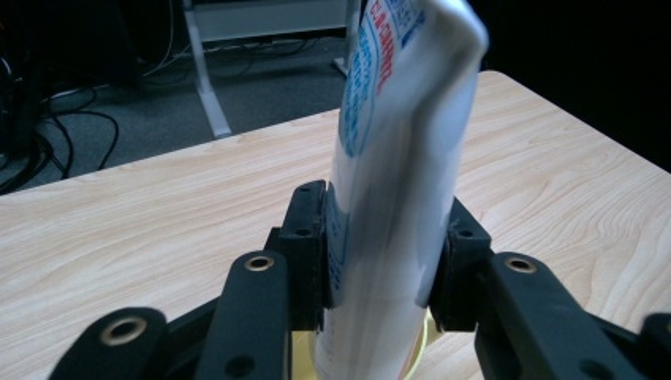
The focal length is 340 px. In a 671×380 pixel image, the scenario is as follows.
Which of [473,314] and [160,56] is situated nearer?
[473,314]

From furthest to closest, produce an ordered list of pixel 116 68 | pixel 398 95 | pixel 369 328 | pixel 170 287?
pixel 116 68 > pixel 170 287 > pixel 369 328 > pixel 398 95

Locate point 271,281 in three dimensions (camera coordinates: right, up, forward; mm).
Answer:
(-13, -18, 67)

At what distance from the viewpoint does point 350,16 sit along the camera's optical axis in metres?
1.63

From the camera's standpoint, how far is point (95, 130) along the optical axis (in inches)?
56.04

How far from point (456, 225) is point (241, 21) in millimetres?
1625

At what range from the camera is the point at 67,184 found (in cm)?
35.5

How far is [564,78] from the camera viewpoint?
92.7 centimetres

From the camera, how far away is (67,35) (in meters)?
1.38

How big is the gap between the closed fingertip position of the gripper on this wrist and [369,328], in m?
0.04

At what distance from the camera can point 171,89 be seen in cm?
166.3

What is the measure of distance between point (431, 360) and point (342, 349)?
0.21m

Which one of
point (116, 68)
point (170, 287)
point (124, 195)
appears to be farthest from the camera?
point (116, 68)

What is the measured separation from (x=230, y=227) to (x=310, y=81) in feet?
5.17

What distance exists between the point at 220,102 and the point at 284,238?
1.68m

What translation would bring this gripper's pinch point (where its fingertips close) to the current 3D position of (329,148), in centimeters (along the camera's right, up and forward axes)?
(-1.7, 6.0, 31.2)

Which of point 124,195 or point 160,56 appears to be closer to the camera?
point 124,195

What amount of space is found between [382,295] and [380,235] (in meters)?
0.02

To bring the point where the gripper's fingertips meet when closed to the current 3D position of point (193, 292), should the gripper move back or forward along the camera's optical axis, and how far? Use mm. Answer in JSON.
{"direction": "forward", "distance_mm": 174}

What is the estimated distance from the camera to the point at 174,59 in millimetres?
1802

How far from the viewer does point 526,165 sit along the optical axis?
0.43 metres

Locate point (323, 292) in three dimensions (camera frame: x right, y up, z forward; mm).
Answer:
(-3, -25, 86)

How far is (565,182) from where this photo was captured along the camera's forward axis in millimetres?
411

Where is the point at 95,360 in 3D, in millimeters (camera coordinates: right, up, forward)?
(-36, -25, 51)

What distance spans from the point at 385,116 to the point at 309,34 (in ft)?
6.93

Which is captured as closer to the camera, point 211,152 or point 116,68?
point 211,152

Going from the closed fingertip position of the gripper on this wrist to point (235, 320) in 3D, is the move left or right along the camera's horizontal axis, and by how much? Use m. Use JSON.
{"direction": "left", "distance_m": 0.026}
